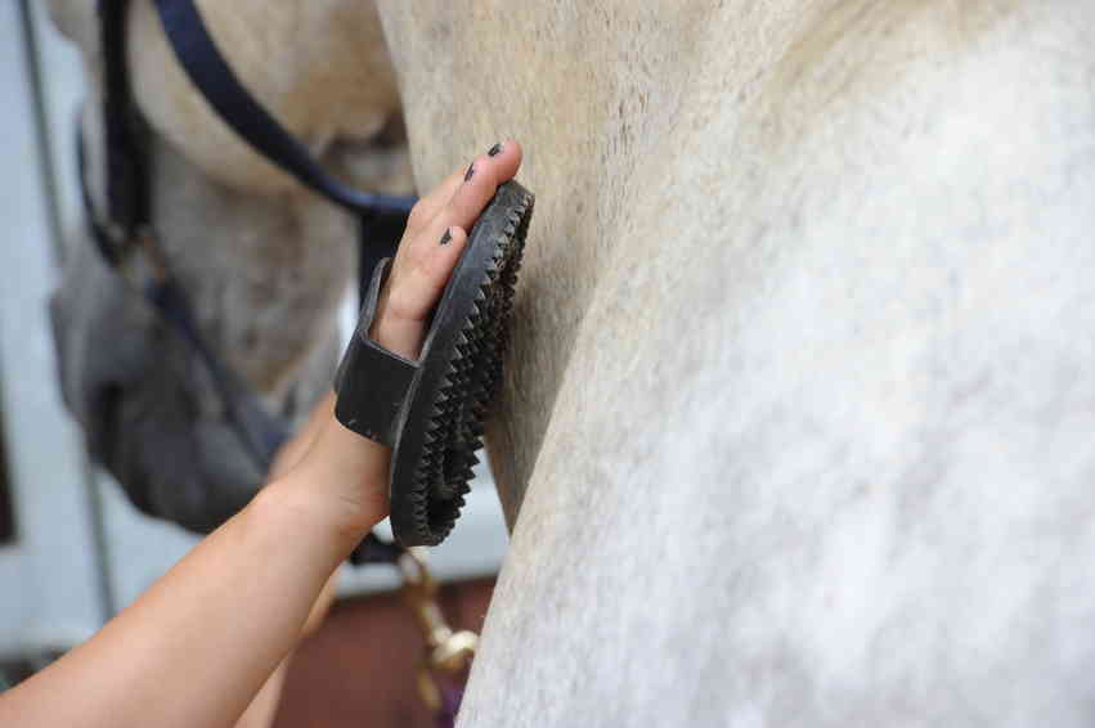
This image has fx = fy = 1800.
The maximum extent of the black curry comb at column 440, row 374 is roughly 6 inches.
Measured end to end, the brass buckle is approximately 4 inches.
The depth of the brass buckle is 43 inches.
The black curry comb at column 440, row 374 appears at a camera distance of 27 inches.
